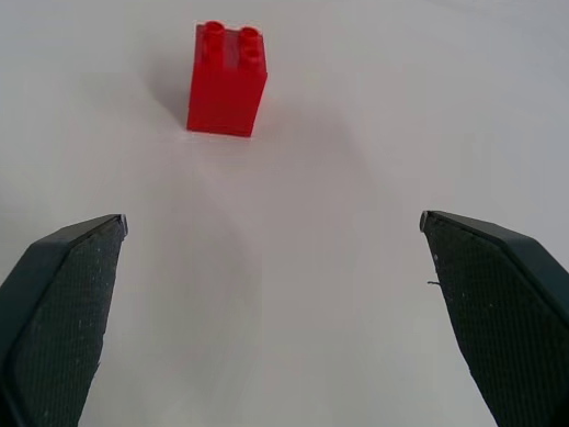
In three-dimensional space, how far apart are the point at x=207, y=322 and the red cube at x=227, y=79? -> 10.0 cm
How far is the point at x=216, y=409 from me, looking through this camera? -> 12.6 cm
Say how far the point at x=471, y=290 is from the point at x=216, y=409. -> 8.1 cm
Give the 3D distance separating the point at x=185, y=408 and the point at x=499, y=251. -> 9.4 cm
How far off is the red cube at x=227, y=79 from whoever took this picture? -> 18.0 cm
